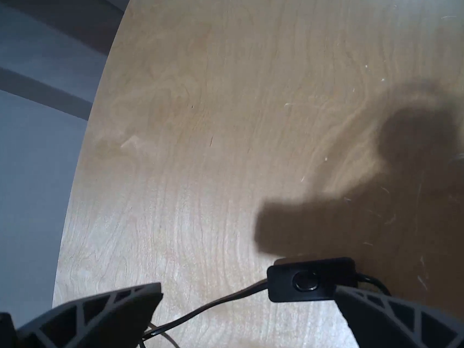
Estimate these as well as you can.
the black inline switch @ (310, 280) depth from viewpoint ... 168 mm.
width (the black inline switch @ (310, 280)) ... 25 mm.
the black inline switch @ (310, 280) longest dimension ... 59 mm.
